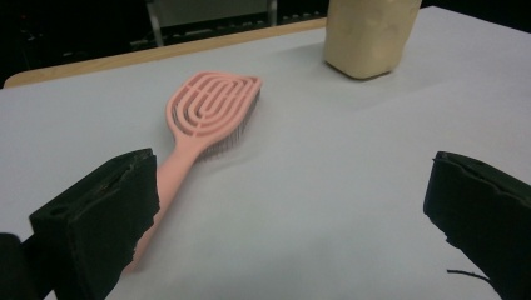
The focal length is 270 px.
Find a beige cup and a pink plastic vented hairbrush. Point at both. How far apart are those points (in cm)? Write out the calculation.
Beige cup: pixel (370, 24), depth ≈ 29.4 cm
Pink plastic vented hairbrush: pixel (211, 104), depth ≈ 24.8 cm
Gap in the image plane ≈ 18.9 cm
Depth gap = 29.4 - 24.8 = 4.6 cm
Straight-line distance = √(gap in the image plane² + depth gap²) = √(18.9² + 4.6²) = 19.5 cm
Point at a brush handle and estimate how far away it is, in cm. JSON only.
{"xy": [172, 171], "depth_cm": 19.2}
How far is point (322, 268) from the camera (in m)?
0.17
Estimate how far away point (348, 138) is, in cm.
26.2
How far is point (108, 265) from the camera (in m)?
0.07
